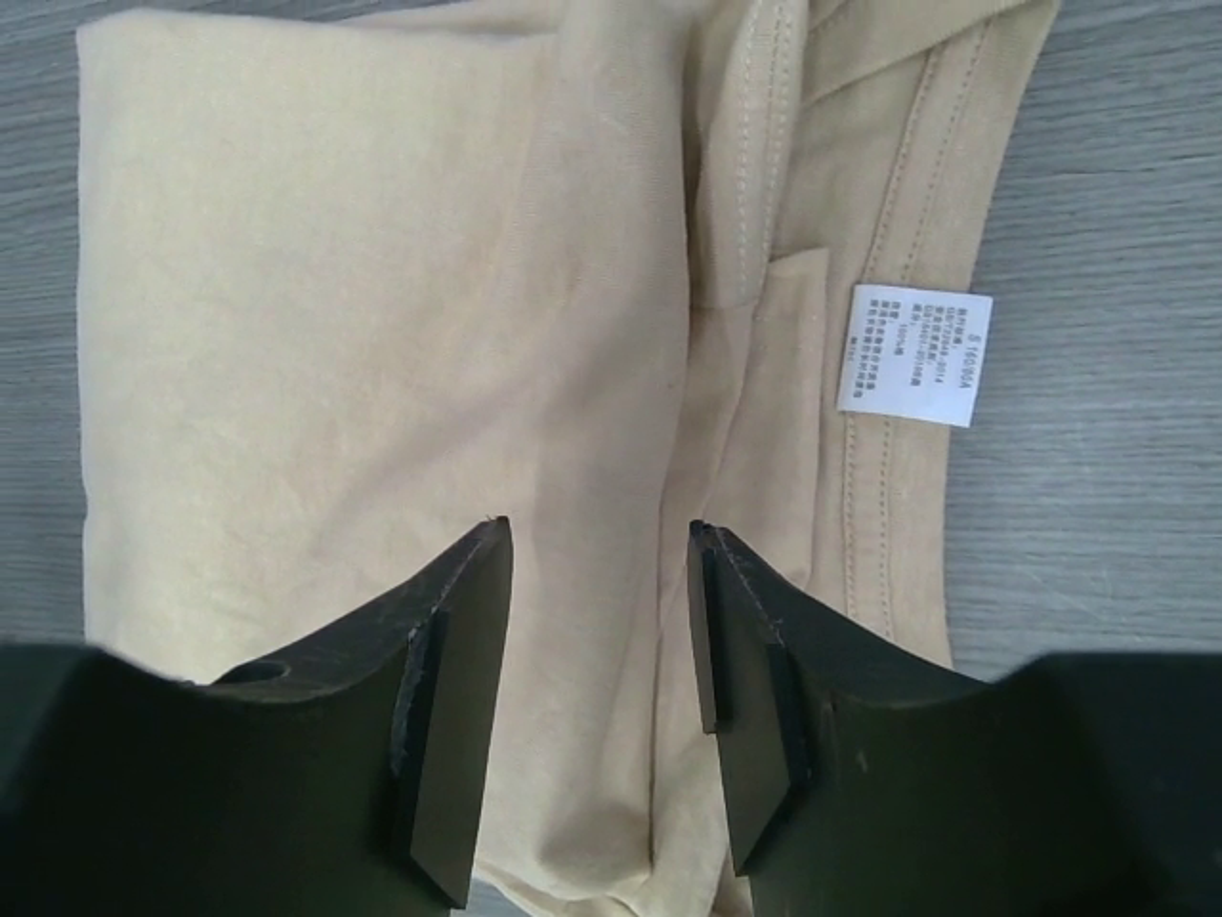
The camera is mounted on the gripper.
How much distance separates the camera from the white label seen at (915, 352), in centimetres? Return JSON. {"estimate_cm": 17.8}
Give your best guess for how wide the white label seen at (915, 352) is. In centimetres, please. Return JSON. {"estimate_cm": 3.2}
